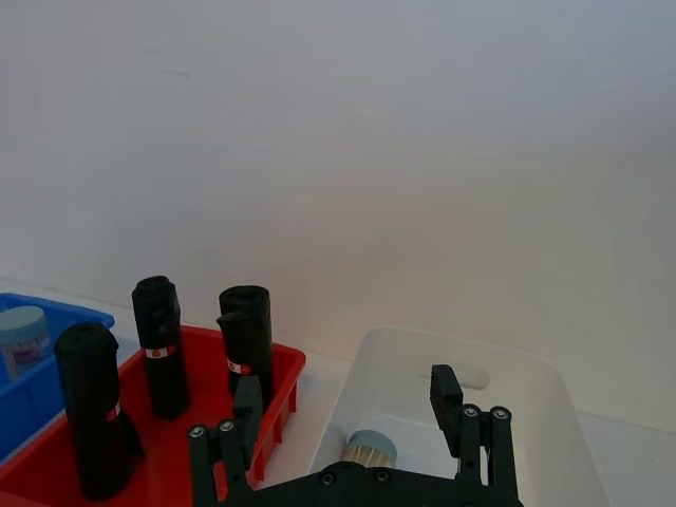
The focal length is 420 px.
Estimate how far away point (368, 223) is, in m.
0.492
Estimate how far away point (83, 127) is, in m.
0.549
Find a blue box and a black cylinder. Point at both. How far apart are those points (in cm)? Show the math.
Blue box: at (32, 400), depth ≈ 41.6 cm
Black cylinder: at (153, 296), depth ≈ 39.6 cm
Difference in the image plane ≈ 17.1 cm
Depth difference = 41.6 − 39.6 = 2.0 cm
Total distance = √(difference in the image plane² + depth difference²) = √(17.1² + 2.0²) = 17.2 cm
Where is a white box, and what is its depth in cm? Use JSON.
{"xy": [383, 396], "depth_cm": 46.7}
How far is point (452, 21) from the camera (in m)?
0.392
